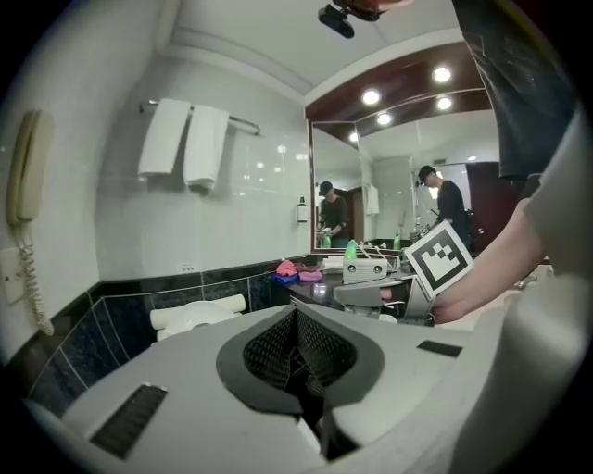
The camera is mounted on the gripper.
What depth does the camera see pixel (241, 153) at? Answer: 63.7 cm
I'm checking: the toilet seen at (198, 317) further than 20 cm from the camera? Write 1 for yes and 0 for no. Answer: 1
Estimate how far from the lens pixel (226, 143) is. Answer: 58.3 cm
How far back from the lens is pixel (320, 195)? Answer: 98.2 cm
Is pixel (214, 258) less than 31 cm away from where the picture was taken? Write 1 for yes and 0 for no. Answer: 0
